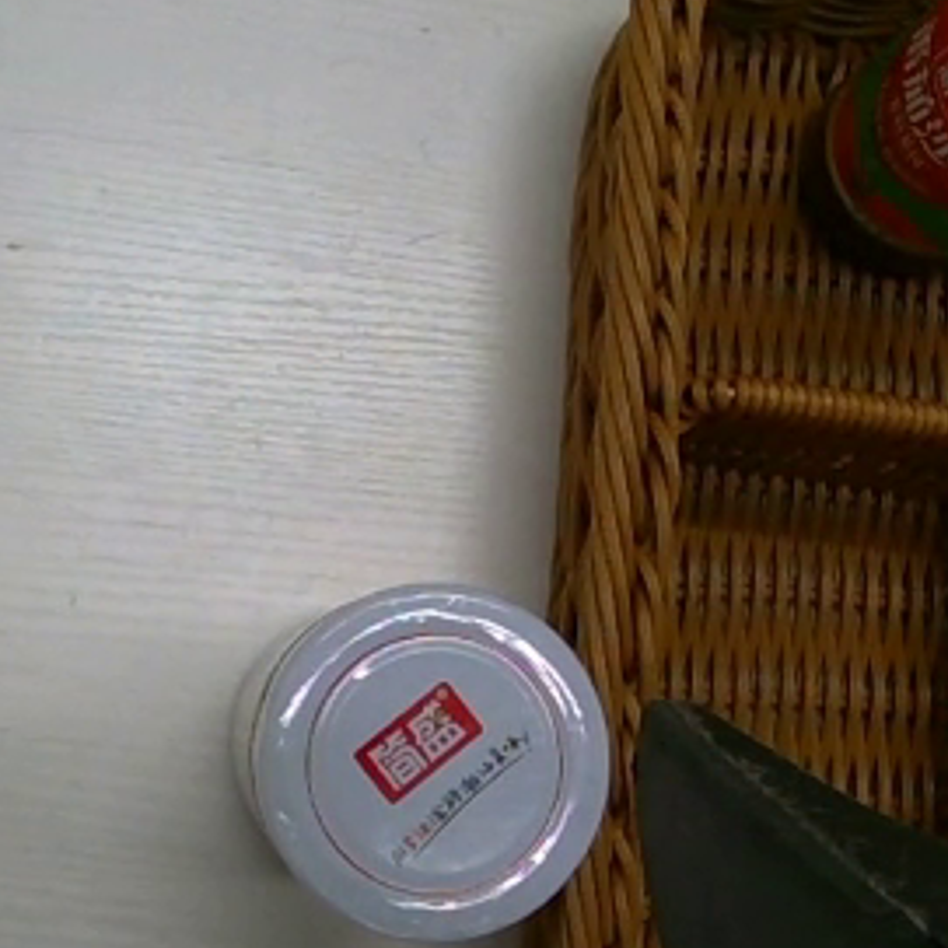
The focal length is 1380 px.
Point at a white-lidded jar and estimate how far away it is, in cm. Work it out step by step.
Location: (418, 732)
Edge pixels: (339, 610), (523, 916)
Apparent span = √((523 − 339)² + (916 − 610)²) = 357 px
Real span ≈ 6.1 cm
Distance = focal length × real span ÷ apparent span = 1380 × 6.1 ÷ 357 = 23.6 cm
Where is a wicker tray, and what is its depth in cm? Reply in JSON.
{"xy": [869, 508], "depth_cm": 33.8}
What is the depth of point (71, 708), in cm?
32.1
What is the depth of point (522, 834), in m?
0.234
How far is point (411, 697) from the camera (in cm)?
23.4
